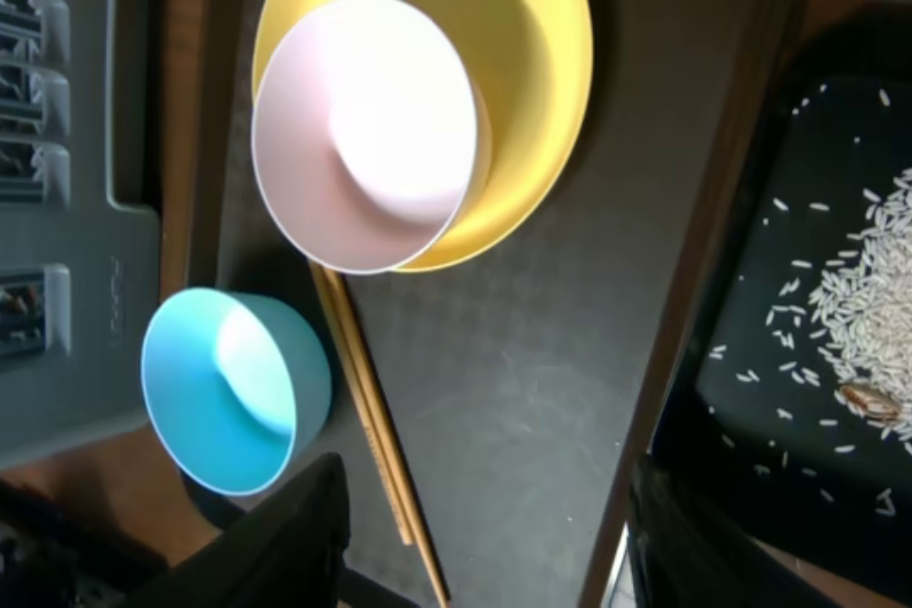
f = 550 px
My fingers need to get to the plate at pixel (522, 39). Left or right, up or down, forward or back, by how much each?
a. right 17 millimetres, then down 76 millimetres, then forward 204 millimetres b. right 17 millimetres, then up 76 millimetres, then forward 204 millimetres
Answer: b.
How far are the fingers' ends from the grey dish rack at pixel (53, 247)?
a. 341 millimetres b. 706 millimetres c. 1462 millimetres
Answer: a.
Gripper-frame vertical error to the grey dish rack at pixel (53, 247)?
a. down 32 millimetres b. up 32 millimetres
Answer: a.
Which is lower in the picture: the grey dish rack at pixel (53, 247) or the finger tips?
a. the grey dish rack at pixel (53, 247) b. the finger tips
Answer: b.
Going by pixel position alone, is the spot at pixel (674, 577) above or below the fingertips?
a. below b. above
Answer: a.
